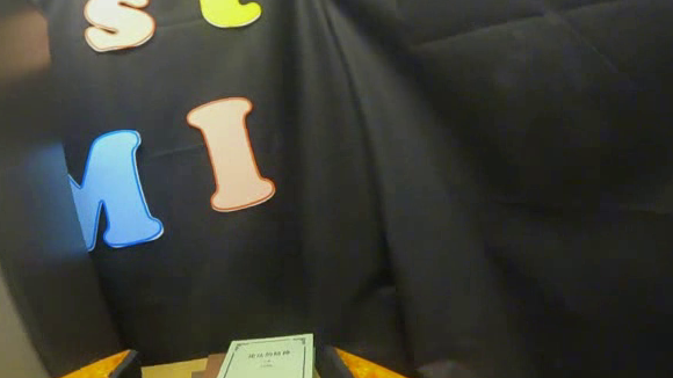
depth of pixel (x=202, y=205)	0.825 m.
pixel (x=195, y=317) depth value	0.808 m.
pixel (x=325, y=92) depth value	0.896 m.
depth reading for pixel (x=360, y=5)	0.787 m.
estimated depth of pixel (x=341, y=296)	0.917 m.
point-to-point distance pixel (x=341, y=296)–pixel (x=195, y=317)	0.373 m.
pixel (x=274, y=157) distance from viewpoint	0.884 m.
pixel (x=369, y=19) depth	0.786 m.
